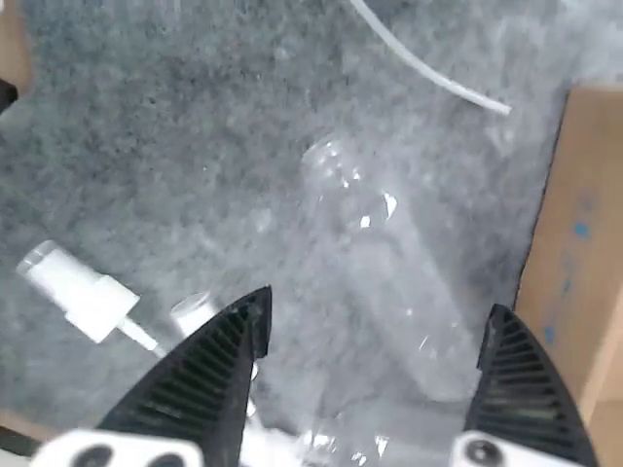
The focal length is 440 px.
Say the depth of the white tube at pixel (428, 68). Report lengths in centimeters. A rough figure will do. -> That's 17 cm.
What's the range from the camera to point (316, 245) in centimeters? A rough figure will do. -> 20 cm from the camera.
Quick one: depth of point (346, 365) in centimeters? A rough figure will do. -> I'd say 22 cm.
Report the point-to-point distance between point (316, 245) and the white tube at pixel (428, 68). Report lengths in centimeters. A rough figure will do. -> 9 cm
